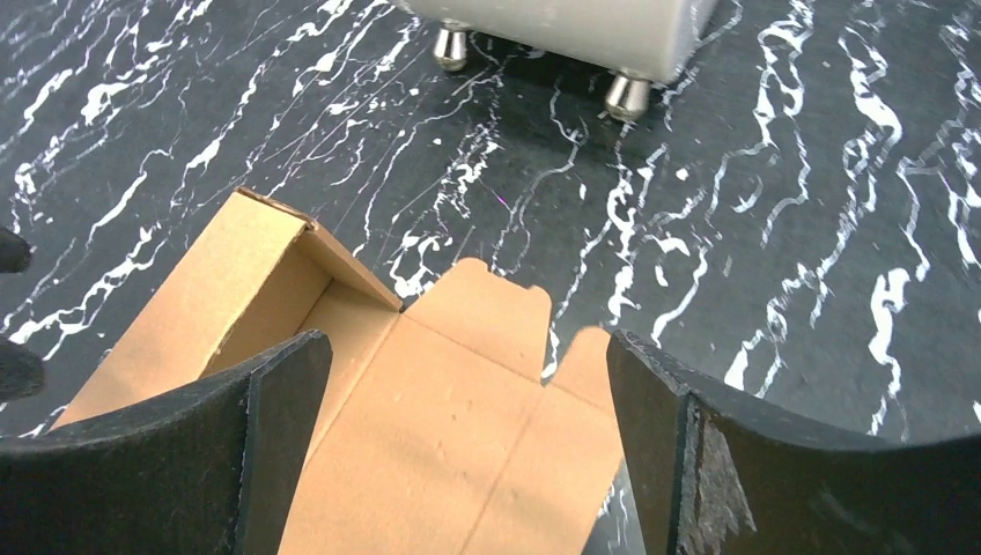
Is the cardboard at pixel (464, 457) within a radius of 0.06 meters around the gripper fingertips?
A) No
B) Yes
A
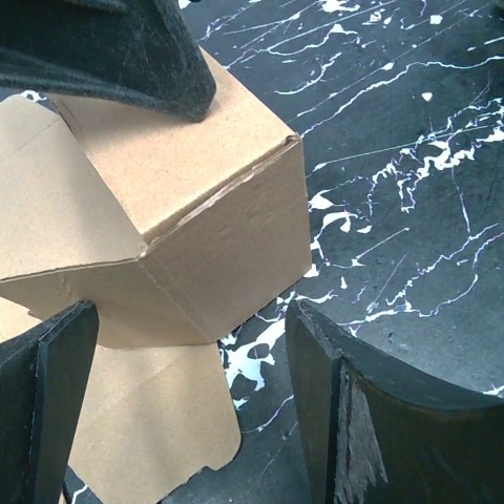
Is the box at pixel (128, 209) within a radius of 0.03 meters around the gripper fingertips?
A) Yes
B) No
B
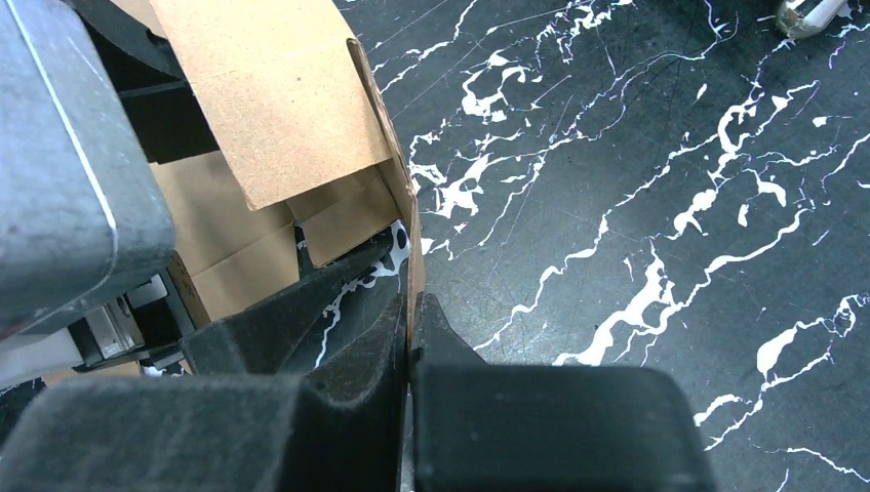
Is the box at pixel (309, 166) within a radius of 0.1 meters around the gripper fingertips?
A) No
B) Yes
B
